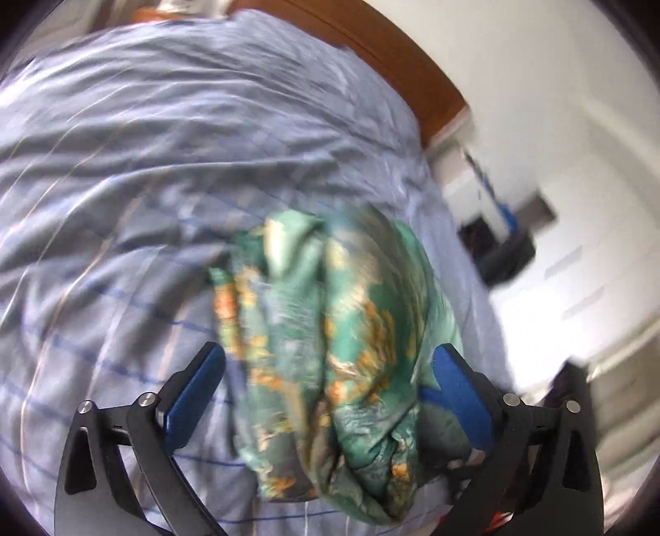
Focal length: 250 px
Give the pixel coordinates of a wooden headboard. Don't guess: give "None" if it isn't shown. (x=396, y=70)
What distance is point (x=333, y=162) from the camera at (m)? 0.52
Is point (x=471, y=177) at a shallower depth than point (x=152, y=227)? no
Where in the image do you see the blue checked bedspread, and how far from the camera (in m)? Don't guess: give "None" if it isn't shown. (x=136, y=173), 0.19 m
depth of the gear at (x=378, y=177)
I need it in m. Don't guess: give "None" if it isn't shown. None
